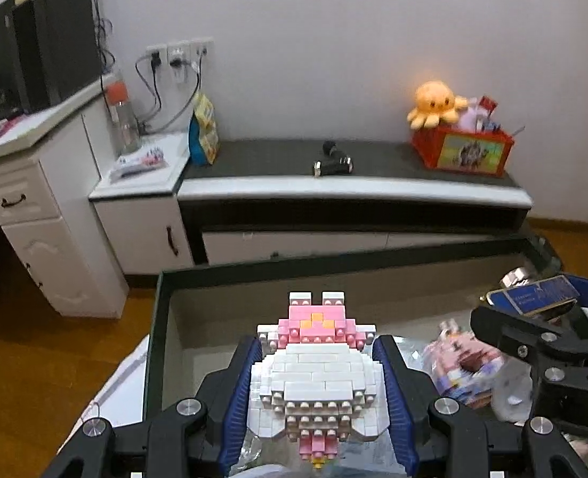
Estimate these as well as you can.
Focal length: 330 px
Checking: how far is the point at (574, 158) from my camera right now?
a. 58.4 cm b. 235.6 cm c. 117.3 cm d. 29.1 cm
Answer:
c.
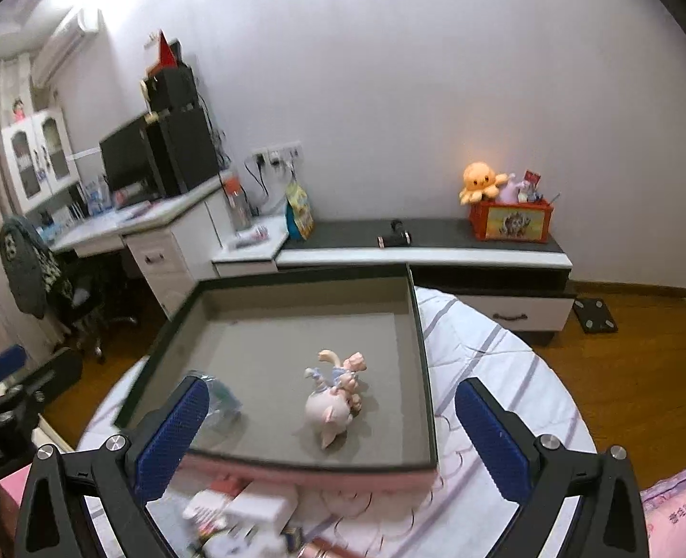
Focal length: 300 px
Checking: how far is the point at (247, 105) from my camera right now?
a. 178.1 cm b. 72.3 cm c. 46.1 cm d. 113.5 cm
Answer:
d.
